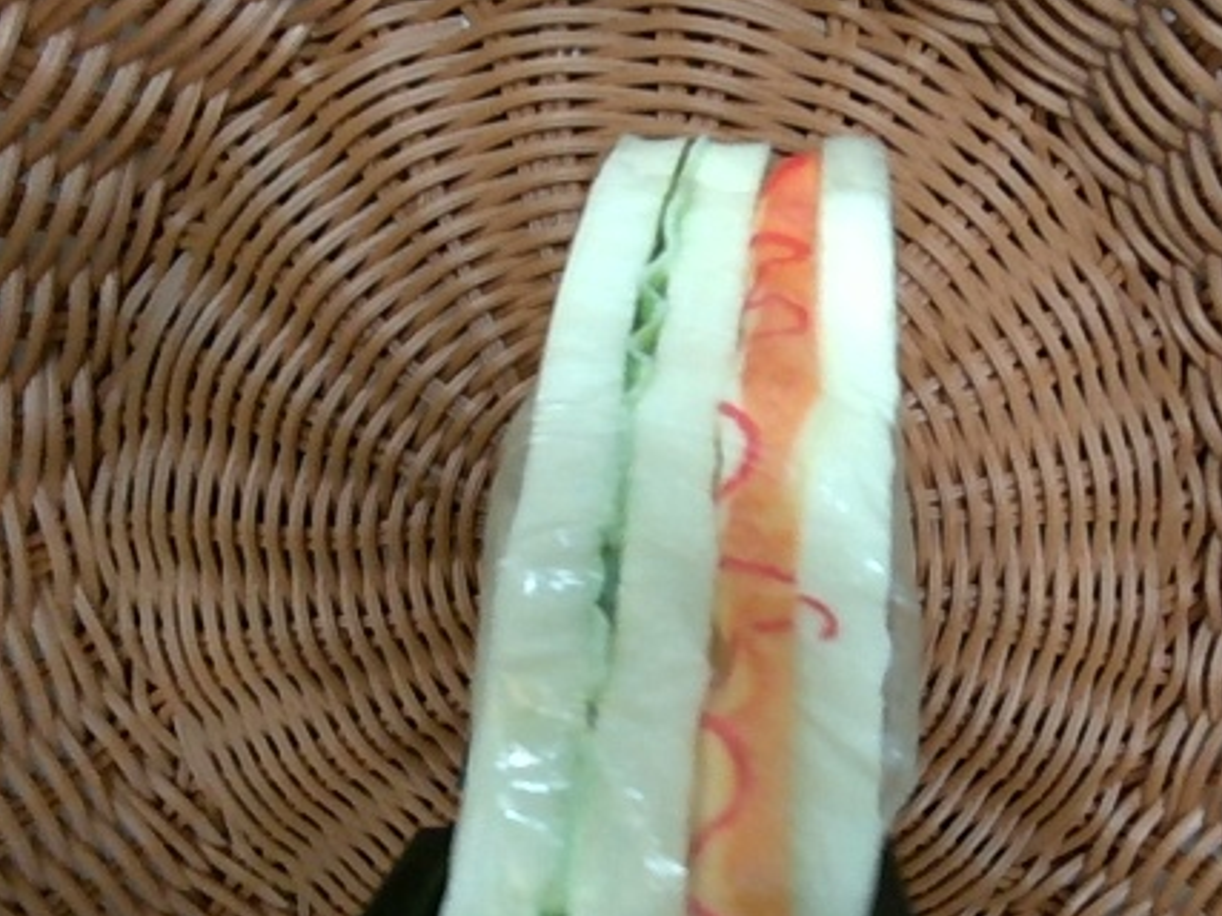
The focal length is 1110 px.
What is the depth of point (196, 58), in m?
0.191
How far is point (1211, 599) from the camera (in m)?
0.215
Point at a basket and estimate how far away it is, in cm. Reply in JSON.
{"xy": [1191, 201], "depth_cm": 19.0}
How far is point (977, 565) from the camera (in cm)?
21.7
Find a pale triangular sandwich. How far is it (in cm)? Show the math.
Pixel: (676, 688)
Endpoints: (479, 644), (910, 707)
Size in the image = sqrt((910 - 479)^2 + (707 - 644)^2) = 436 px
Actual size ≈ 5.6 cm
Depth = focal length * actual size / size in the image = 1110 * 5.6 / 436 = 14.3 cm
